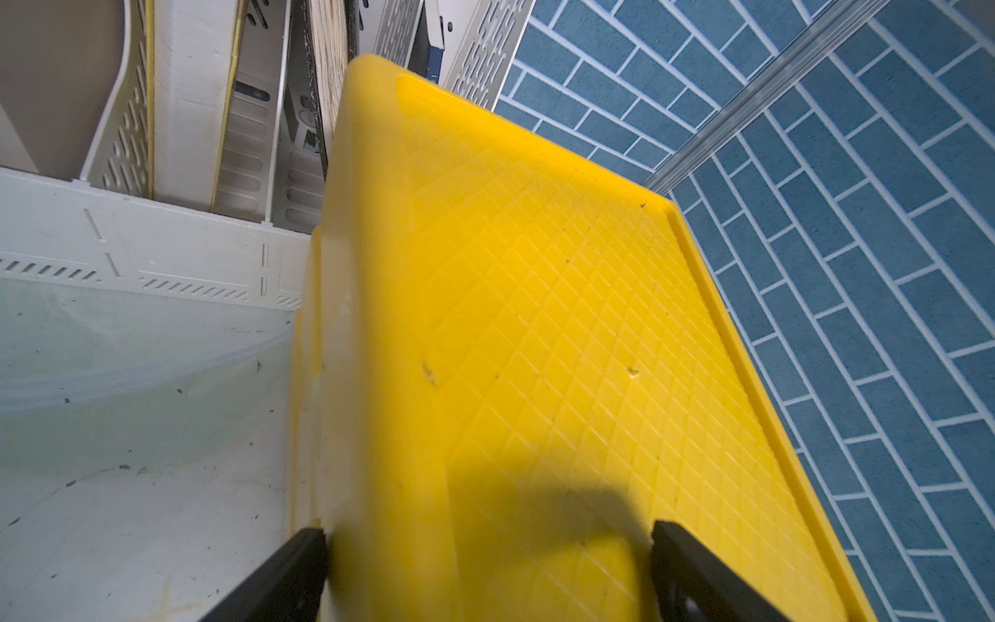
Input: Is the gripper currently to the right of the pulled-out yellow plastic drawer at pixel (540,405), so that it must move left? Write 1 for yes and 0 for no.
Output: 0
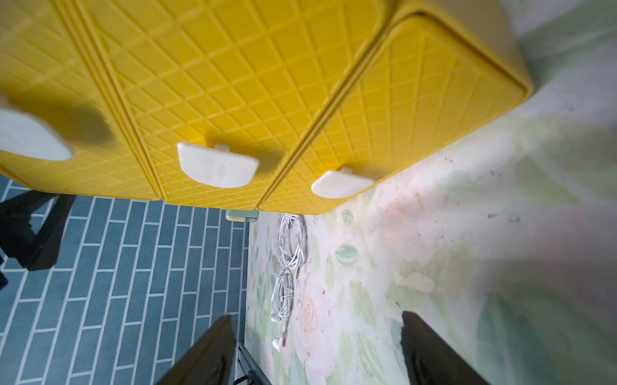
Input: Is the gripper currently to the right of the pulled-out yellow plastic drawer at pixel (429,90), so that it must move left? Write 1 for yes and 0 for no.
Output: 0
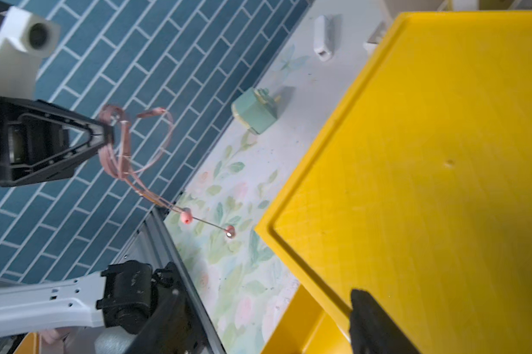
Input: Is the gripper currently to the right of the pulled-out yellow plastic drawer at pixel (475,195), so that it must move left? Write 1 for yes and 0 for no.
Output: 0
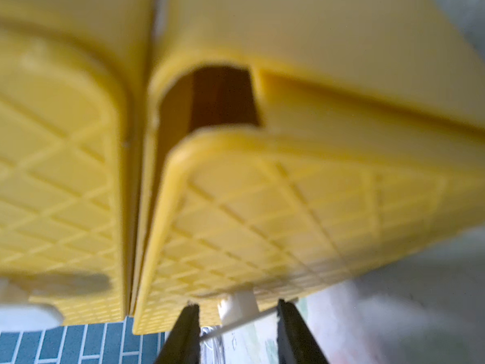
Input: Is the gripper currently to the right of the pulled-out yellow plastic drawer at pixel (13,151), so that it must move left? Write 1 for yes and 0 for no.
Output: 1
